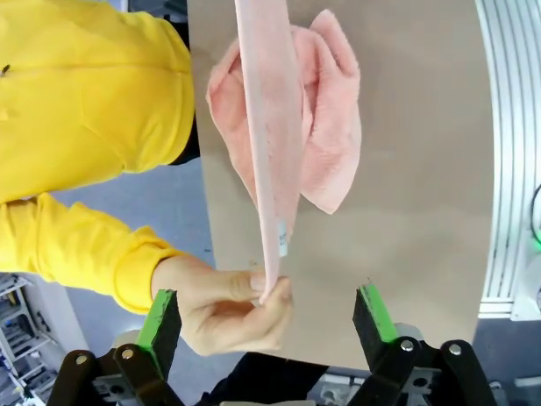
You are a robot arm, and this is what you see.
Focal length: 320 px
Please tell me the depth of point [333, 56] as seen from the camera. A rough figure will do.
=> 485 mm
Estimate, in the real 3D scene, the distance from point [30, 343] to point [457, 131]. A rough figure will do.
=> 5538 mm
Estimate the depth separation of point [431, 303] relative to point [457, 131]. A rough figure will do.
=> 82 mm
